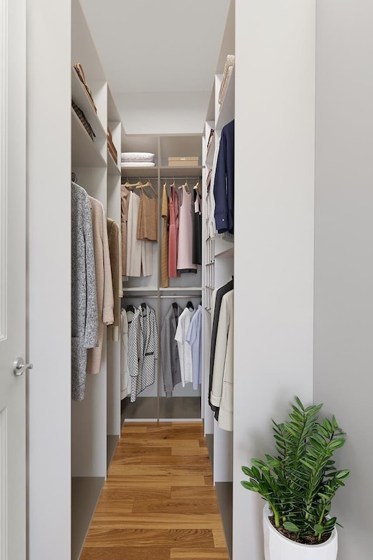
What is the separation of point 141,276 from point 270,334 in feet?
6.99

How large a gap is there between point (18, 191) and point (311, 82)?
3.79ft

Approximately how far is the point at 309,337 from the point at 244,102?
3.05 ft

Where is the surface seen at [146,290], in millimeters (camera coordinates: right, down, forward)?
(-343, 95, 3223)

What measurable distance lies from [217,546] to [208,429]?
1.21 m

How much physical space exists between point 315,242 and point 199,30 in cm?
216

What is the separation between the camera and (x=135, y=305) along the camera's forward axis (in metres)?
3.51

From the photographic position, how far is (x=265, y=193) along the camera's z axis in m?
1.49

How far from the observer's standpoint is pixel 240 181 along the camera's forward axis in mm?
1478

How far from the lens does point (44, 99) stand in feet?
4.84

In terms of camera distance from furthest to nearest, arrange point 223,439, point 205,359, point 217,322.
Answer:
1. point 205,359
2. point 223,439
3. point 217,322

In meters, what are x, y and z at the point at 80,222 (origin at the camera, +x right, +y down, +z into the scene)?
(-0.47, -0.25, 1.67)

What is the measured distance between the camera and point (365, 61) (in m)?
1.14

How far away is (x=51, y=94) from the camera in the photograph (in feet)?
4.84

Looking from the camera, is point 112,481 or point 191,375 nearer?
point 112,481

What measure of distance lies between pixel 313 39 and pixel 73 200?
114cm

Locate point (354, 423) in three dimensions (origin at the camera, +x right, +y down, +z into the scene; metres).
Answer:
(0.51, 0.44, 1.17)

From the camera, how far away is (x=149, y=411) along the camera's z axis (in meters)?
3.36

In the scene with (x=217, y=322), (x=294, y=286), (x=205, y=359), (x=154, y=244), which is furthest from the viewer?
(x=154, y=244)

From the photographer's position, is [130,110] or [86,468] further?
[130,110]

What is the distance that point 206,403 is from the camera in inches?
115

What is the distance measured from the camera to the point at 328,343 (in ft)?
4.44
